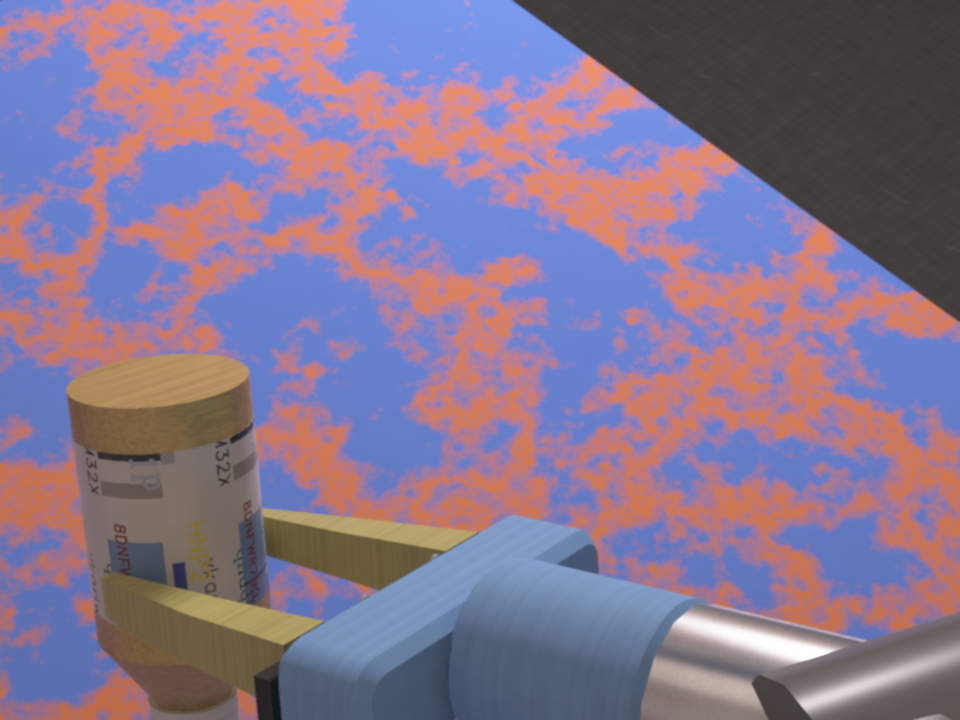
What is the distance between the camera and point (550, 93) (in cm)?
97.2

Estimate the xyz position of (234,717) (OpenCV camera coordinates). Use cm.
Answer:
(-8.3, 12.1, 58.3)

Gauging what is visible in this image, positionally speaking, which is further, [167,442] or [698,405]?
[698,405]

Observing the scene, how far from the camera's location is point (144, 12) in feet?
3.30

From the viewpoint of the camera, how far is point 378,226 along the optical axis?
90.5 cm

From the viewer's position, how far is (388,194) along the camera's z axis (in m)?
0.92

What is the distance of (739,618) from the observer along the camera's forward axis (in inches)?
17.63

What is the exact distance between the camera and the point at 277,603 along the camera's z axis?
2.498 ft

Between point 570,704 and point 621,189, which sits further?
point 621,189

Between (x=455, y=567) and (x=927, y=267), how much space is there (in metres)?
1.43

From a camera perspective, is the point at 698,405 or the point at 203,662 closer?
the point at 203,662

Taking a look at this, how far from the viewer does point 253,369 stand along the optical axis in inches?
33.20

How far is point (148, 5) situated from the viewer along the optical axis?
1.01 m

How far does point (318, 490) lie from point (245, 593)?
243 mm

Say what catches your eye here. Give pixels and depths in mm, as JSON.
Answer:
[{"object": "bottle", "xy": [170, 504], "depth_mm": 535}]

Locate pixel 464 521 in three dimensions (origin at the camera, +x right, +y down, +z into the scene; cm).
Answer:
(-0.7, 7.4, 79.1)

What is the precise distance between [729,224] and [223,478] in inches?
17.38

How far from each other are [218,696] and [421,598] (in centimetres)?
11.8
